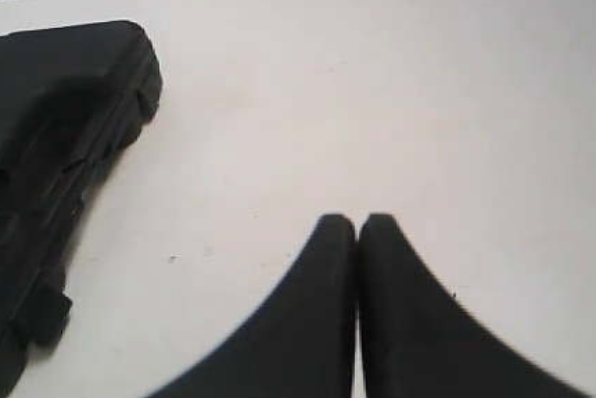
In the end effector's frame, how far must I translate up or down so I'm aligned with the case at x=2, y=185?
It's 0.094 metres down in the gripper's frame.

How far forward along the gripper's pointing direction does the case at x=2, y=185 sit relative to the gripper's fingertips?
0.239 metres.

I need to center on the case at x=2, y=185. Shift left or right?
I'm going with left.

